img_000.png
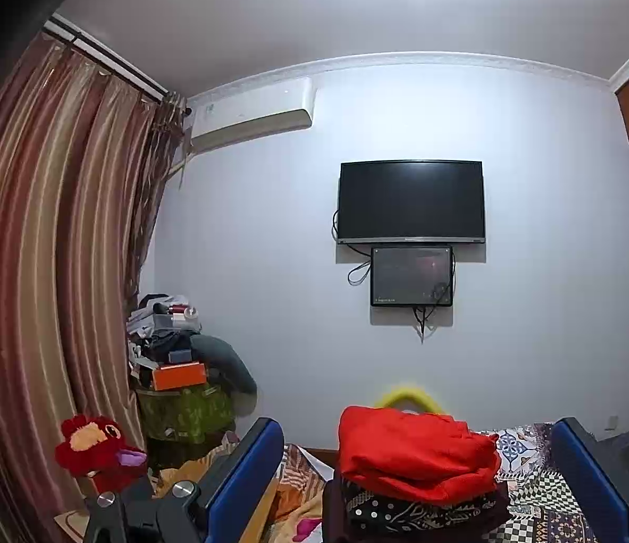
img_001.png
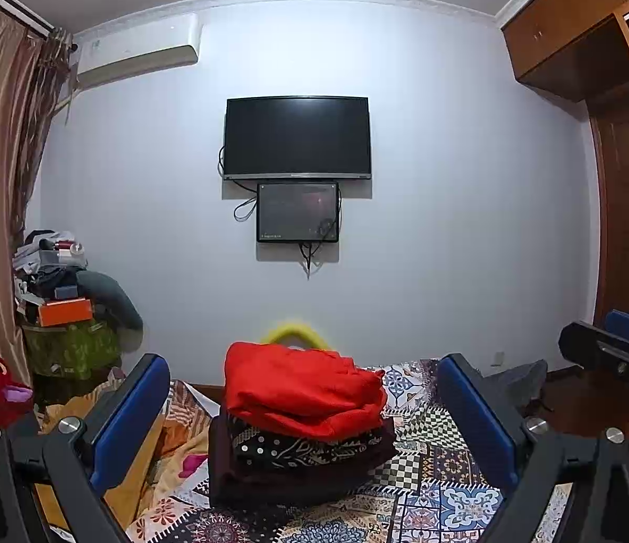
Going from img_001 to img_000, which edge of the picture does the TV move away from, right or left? left
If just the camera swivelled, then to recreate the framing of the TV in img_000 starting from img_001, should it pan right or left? left
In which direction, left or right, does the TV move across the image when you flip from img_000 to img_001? left
